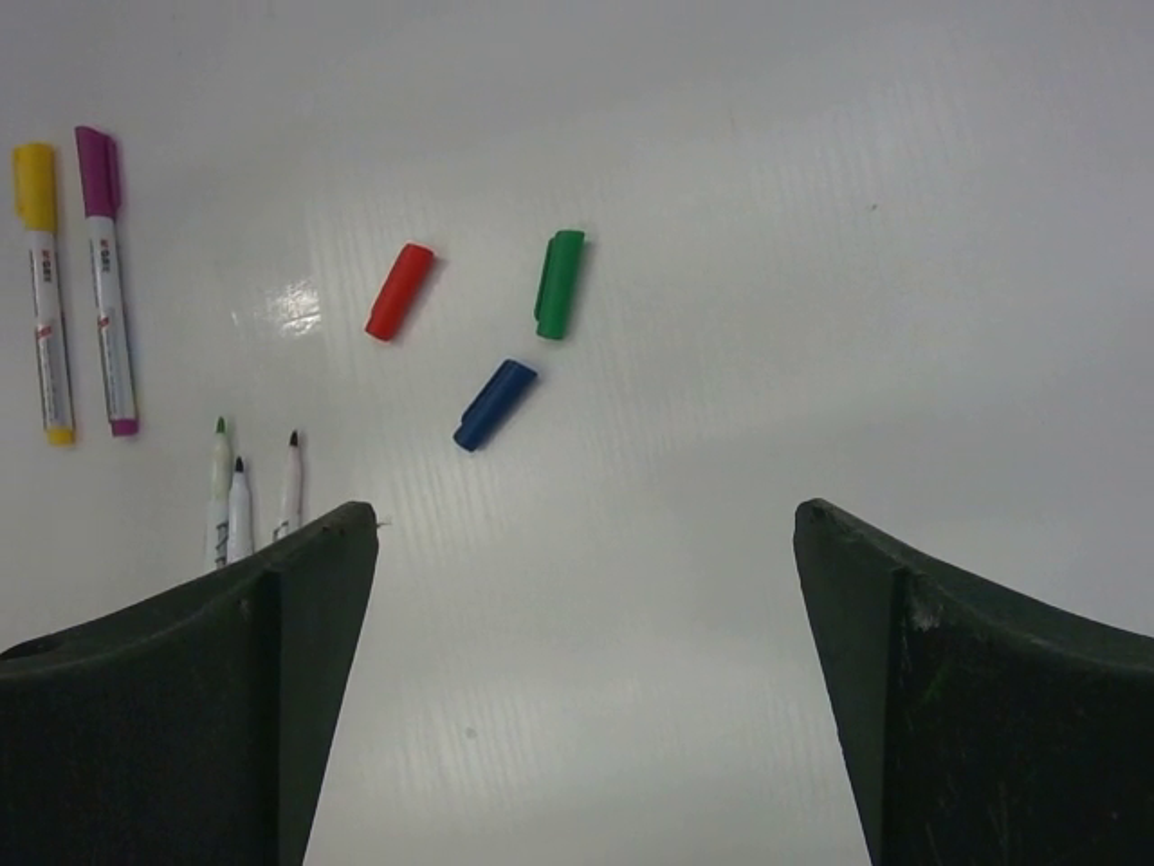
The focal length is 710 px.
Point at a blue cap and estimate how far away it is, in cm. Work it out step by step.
Location: (502, 392)
Endpoints: (461, 447), (523, 365)
Apparent size = sqrt((523 - 461)**2 + (447 - 365)**2) = 103 px
Real size ~ 4.1 cm
Depth = focal length * real size / apparent size = 710 * 4.1 / 103 = 28.3 cm
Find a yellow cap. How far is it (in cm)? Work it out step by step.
Location: (33, 161)
Endpoints: (32, 143), (36, 229)
Apparent size = sqrt((36 - 32)**2 + (229 - 143)**2) = 86 px
Real size ~ 3.9 cm
Depth = focal length * real size / apparent size = 710 * 3.9 / 86 = 32.2 cm
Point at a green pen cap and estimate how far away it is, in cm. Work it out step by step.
Location: (563, 257)
Endpoints: (547, 338), (569, 230)
Apparent size = sqrt((569 - 547)**2 + (338 - 230)**2) = 110 px
Real size ~ 4.2 cm
Depth = focal length * real size / apparent size = 710 * 4.2 / 110 = 27.1 cm
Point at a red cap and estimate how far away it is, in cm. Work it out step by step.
Location: (399, 293)
Endpoints: (376, 335), (422, 247)
Apparent size = sqrt((422 - 376)**2 + (335 - 247)**2) = 99 px
Real size ~ 4.0 cm
Depth = focal length * real size / apparent size = 710 * 4.0 / 99 = 28.7 cm
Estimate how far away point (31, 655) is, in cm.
7.2
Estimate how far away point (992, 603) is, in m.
0.089
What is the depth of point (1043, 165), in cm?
24.3
